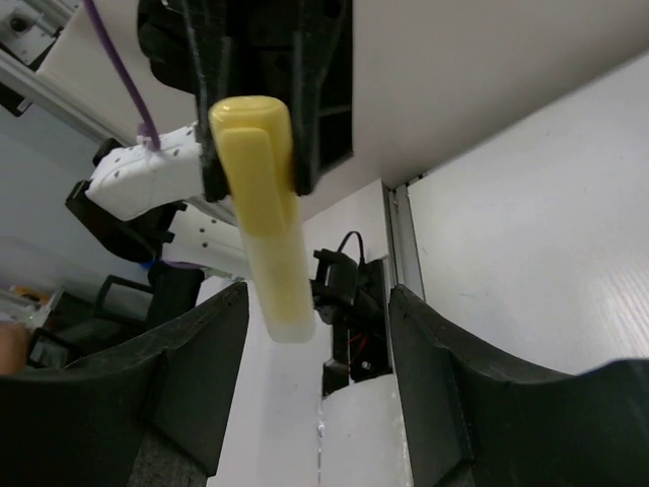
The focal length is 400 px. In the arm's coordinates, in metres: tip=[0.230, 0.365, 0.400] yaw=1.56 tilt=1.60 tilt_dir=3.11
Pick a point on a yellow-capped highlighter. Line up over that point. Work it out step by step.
Yellow-capped highlighter: pixel (250, 126)
Going straight down, the gripper lands at: (579, 478)
Offset right in the picture ≈ 0.022 m (measured in the arm's xy plane; from this camera angle, the point appears left of the landing spot)
Offset up in the picture ≈ 0.016 m
Picture right, in the arm's axes = (cos(yaw), sin(yaw)) = (cos(1.56), sin(1.56)) = (0.011, 1.000)
Picture up, in the arm's axes = (-sin(yaw), cos(yaw)) = (-1.000, 0.011)
Move = offset right × picture right + offset up × picture up = 0.022 × (0.011, 1.000) + 0.016 × (-1.000, 0.011) = (-0.016, 0.022) m
Goal = tip + move = (0.230, 0.365) + (-0.016, 0.022) = (0.214, 0.387) m
Distance to move = √((-0.016)² + 0.022²) = 0.027 m
Lined up already (within 0.02 m)? 0.027 ≥ 0.02, so no
